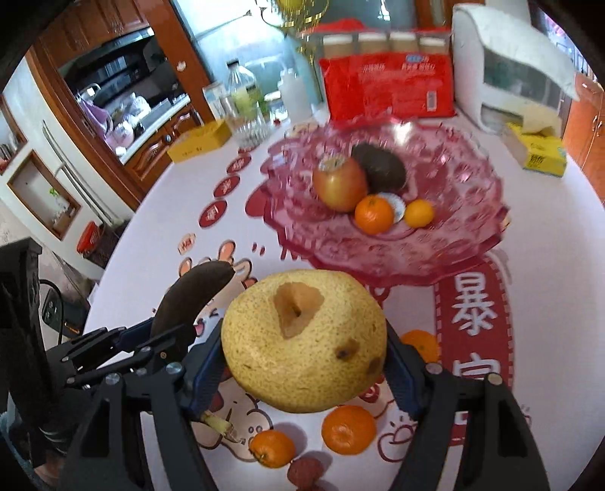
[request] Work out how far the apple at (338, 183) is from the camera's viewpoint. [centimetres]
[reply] 23.8 cm
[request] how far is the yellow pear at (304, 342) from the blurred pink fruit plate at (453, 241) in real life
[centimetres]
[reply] 19.5 cm
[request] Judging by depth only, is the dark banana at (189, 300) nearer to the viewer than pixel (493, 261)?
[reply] yes
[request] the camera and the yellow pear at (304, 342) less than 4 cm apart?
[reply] no
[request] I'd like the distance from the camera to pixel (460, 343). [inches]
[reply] 6.9 in
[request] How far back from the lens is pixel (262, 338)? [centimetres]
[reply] 8.0 cm
